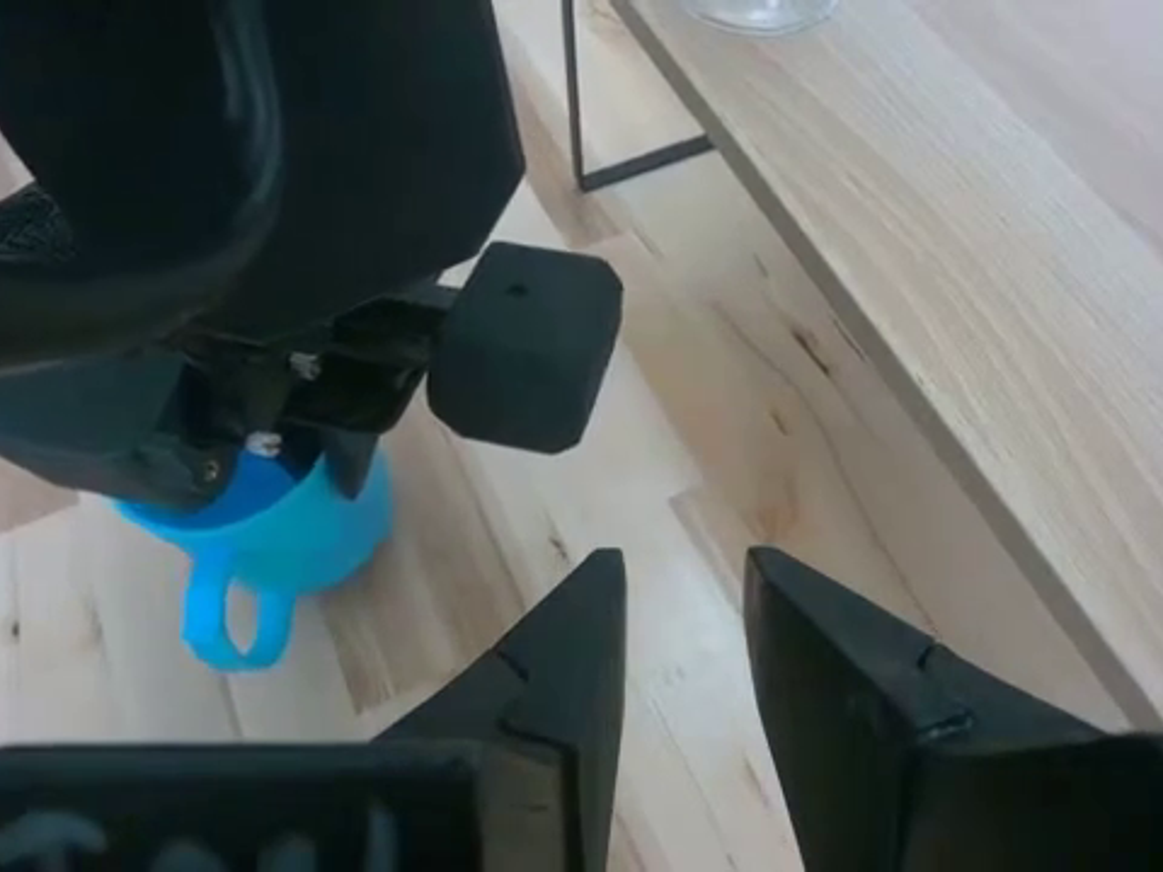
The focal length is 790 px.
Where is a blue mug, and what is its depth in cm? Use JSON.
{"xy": [279, 536], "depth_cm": 26.6}
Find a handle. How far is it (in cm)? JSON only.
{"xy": [204, 626], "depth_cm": 25.7}
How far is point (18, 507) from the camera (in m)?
0.357
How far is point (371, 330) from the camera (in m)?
0.203
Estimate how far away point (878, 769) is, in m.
0.066
